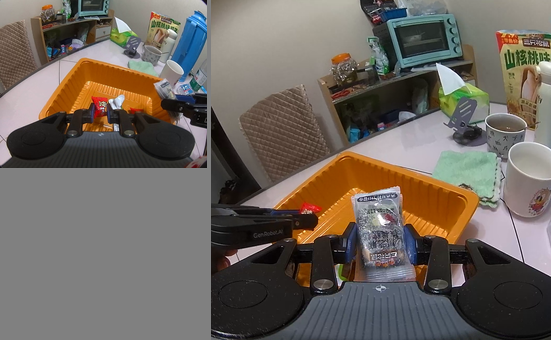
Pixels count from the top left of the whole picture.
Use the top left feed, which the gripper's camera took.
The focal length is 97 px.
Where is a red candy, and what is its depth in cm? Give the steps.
Position in the image: (100, 107)
Opposite edges: (99, 96), (102, 117)
Size in the image = √((102 - 99)² + (117 - 96)²) = 21 px
Real size ≈ 3.5 cm
Depth = focal length × real size / size in the image = 97 × 3.5 / 21 = 16.2 cm
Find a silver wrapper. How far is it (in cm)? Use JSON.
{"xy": [117, 102], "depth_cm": 22.9}
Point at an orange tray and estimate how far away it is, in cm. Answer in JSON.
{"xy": [72, 77], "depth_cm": 23.3}
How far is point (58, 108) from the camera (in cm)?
18.6
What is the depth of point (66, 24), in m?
0.690
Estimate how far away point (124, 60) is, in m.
0.416
